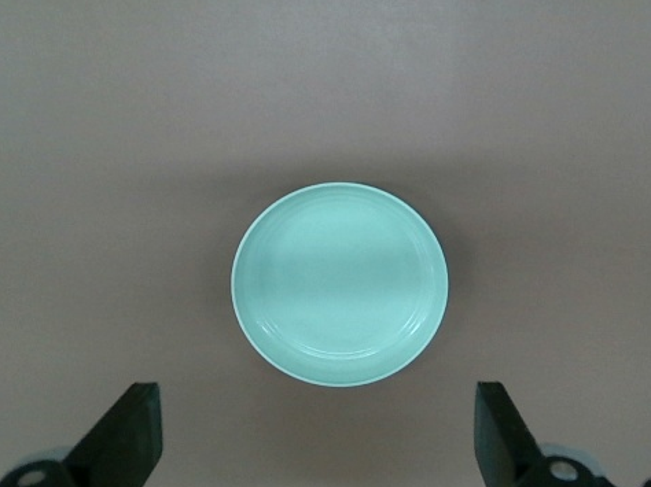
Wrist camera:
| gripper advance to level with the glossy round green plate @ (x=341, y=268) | 335mm |
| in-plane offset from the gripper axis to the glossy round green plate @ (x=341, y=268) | 1mm to the left, 38mm down |
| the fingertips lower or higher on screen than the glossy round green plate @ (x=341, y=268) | lower |
